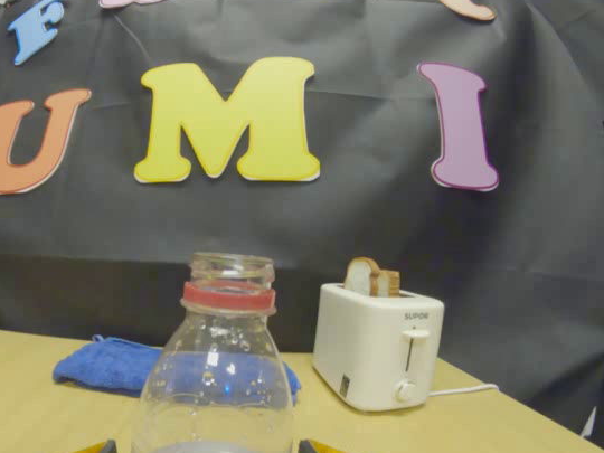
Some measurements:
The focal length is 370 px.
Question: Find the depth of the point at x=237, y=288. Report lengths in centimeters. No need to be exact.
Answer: 12 cm

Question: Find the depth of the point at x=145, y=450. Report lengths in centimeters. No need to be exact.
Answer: 9 cm

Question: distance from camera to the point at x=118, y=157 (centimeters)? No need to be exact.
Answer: 67 cm

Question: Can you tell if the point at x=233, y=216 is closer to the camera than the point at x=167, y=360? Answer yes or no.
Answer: no

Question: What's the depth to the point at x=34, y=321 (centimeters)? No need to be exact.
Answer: 61 cm

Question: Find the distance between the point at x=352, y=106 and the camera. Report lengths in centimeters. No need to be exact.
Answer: 68 cm

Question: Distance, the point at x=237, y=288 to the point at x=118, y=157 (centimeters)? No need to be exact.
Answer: 68 cm

